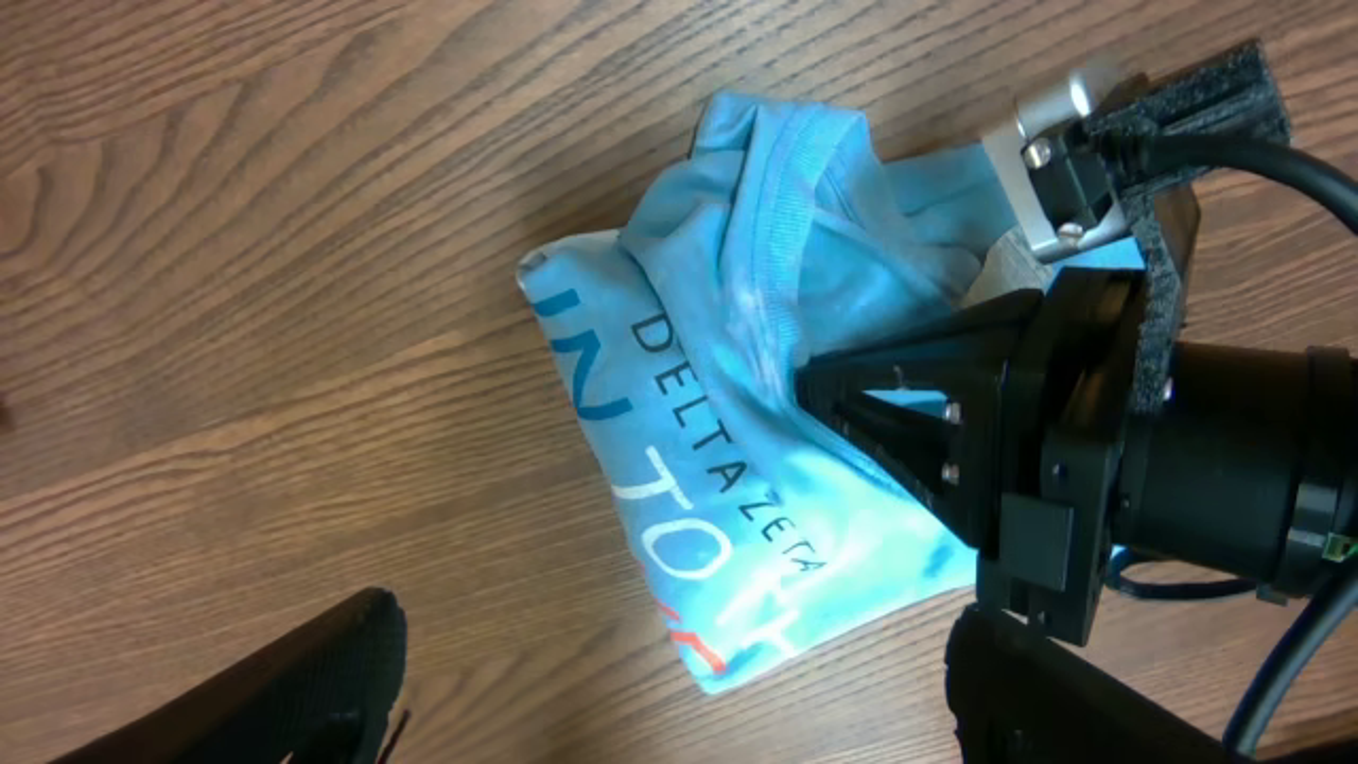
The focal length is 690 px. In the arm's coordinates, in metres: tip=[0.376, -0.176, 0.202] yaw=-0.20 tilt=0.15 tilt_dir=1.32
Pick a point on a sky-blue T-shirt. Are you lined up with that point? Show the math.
Sky-blue T-shirt: at (701, 319)
Where the gripper would land: (677, 346)
Gap right in the image ≈ 0.008 m
Gap up in the image ≈ 0.009 m
Image right, in the arm's axes = (cos(yaw), sin(yaw)) = (cos(-0.20), sin(-0.20)) = (0.980, -0.199)
Image up, in the arm's axes = (-sin(yaw), cos(yaw)) = (0.199, 0.980)
Move = gap right * image right + gap up * image up = 0.008 * (0.980, -0.199) + 0.009 * (0.199, 0.980) = (0.010, 0.007) m
Goal = tip + move = (0.376, -0.176) + (0.010, 0.007) = (0.386, -0.169) m
Distance to move = sqrt(0.010^2 + 0.007^2) = 0.012 m
Lined up (within 0.02 m)? 0.012 < 0.02, so yes
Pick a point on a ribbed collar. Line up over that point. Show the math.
Ribbed collar: at (796, 202)
Where the gripper would land: (677, 346)
Gap right in the image ≈ 0.042 m
Gap up in the image ≈ 0.048 m
Image right, in the arm's axes = (cos(yaw), sin(yaw)) = (cos(-0.20), sin(-0.20)) = (0.980, -0.199)
Image up, in the arm's axes = (-sin(yaw), cos(yaw)) = (0.199, 0.980)
Move = gap right * image right + gap up * image up = 0.042 * (0.980, -0.199) + 0.048 * (0.199, 0.980) = (0.051, 0.039) m
Goal = tip + move = (0.376, -0.176) + (0.051, 0.039) = (0.427, -0.137) m
Distance to move = sqrt(0.051^2 + 0.039^2) = 0.064 m
Lined up already (within 0.02 m)? 0.064 >= 0.02, so no
